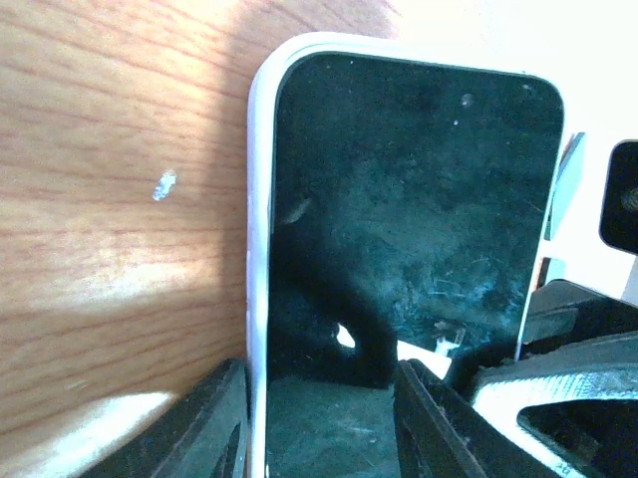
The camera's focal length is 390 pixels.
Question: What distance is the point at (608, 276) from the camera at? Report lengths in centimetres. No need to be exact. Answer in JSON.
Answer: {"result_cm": 62}

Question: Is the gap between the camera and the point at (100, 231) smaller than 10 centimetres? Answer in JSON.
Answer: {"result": true}

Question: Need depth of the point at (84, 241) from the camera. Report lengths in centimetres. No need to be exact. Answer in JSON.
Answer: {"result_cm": 6}

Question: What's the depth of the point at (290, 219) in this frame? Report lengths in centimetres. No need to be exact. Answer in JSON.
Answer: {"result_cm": 9}

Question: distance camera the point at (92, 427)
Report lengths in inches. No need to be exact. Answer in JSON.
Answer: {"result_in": 3}

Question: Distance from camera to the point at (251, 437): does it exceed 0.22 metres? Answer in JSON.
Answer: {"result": false}

